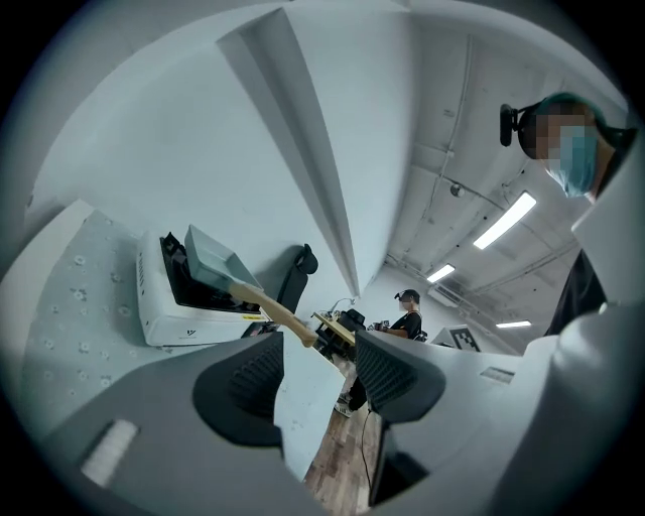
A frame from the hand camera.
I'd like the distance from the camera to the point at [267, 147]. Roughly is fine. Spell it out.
Five hundred eighteen millimetres.
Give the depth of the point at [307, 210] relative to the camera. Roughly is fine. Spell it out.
Nine hundred twenty-four millimetres.
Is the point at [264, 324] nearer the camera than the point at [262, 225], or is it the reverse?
The point at [264, 324].
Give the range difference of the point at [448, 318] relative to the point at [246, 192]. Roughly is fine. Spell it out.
Three thousand one hundred forty-six millimetres.
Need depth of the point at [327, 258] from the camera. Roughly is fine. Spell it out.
One thousand five hundred sixteen millimetres.
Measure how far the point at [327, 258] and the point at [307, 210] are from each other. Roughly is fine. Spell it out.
Six hundred eighty-one millimetres.
